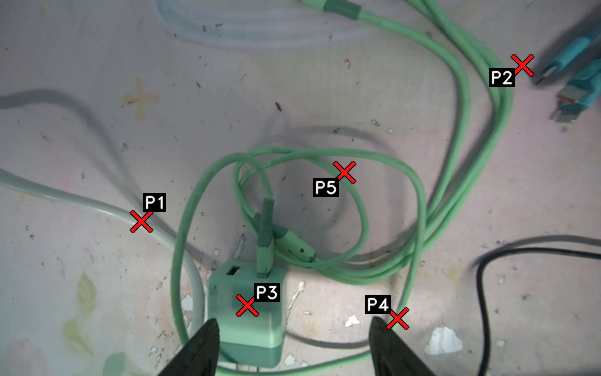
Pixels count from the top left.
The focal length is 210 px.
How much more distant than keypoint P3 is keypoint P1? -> Keypoint P1 sits 0.033m further back.
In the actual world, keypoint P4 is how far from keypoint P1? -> About 0.171m apart.
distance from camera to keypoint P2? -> That's 0.106m.
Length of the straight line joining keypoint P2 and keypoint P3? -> I get 0.179m.
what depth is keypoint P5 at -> Roughly 0.122m.
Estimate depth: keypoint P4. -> Around 0.125m.
